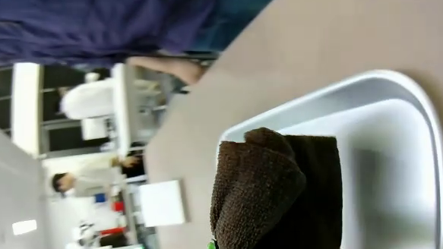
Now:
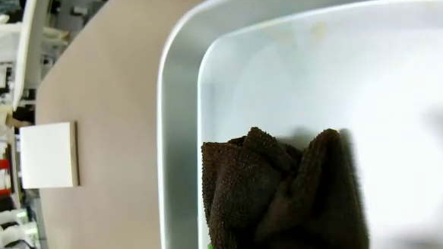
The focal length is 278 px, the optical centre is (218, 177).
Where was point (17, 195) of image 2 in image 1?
[133, 232]
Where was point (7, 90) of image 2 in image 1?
[109, 139]
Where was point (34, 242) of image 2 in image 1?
out of view
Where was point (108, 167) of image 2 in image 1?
[205, 210]
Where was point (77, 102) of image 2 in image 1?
[180, 166]
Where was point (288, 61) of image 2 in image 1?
hidden
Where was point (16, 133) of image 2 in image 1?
[127, 179]
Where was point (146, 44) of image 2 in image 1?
[214, 137]
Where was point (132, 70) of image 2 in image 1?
[210, 152]
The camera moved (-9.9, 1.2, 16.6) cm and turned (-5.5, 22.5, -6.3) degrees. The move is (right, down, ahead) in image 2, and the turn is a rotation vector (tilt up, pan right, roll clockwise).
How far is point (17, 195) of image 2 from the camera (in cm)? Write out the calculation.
Match in image 1: (133, 232)
Lens distortion: too large to triangulate
Depth ≈ 161.5 cm
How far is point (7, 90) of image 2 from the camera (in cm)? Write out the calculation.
Match in image 1: (109, 139)
Lens distortion: too large to triangulate
Depth ≈ 367.8 cm
